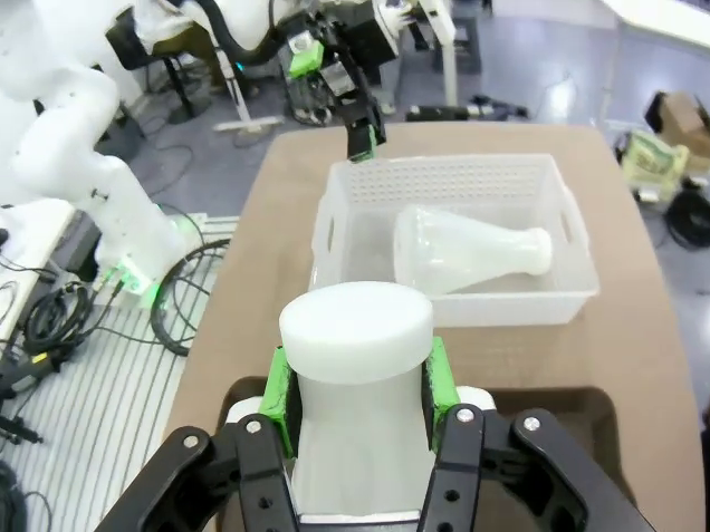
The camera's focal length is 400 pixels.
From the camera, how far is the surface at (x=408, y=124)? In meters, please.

around 0.668 m

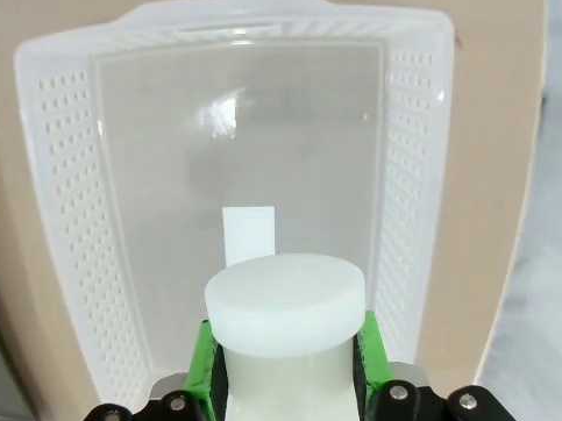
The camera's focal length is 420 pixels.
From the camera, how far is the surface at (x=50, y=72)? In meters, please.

around 0.199 m

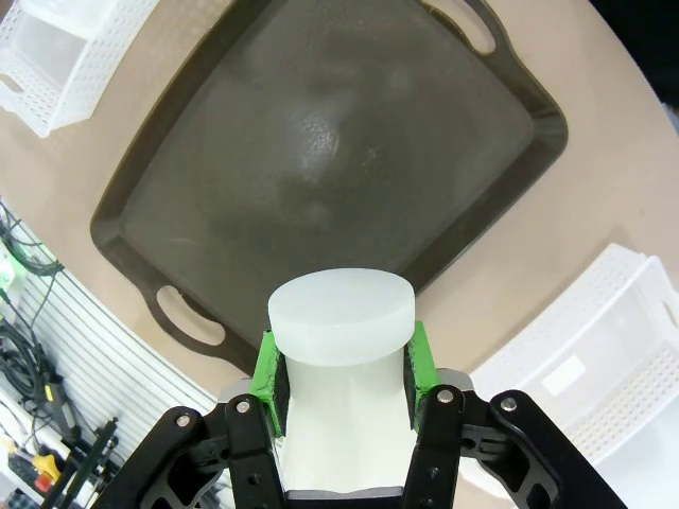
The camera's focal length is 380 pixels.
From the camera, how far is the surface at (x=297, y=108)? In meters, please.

around 0.306 m

